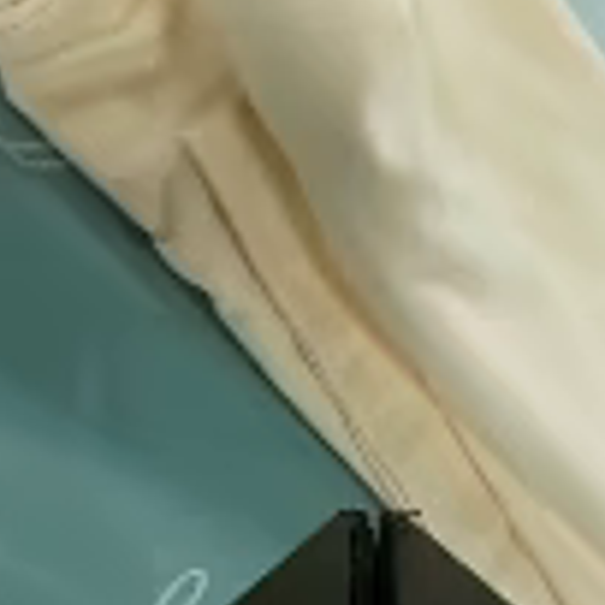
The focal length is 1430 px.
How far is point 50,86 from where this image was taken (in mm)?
342

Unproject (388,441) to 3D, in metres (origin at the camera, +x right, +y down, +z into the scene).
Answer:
(0.025, 0.040, 0.411)

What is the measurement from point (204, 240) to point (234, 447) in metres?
0.055

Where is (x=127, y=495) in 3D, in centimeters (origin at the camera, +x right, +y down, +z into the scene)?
(-4.3, 4.7, 35.0)

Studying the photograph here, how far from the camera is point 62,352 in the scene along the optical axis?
0.341 meters

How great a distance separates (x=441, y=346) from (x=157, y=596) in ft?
0.371

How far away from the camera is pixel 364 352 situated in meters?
0.406

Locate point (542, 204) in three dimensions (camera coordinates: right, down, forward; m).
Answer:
(0.080, -0.033, 0.471)

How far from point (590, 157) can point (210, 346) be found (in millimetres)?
185

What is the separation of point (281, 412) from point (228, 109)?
3.25 inches

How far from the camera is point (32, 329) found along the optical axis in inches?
13.20

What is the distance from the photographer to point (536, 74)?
479 millimetres

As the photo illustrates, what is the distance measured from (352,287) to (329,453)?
47 millimetres

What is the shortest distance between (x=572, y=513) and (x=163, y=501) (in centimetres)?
15.5

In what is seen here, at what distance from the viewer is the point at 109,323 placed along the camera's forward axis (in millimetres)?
351

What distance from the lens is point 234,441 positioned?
0.376 meters

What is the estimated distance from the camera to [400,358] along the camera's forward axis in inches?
16.41

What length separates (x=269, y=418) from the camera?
1.264 feet
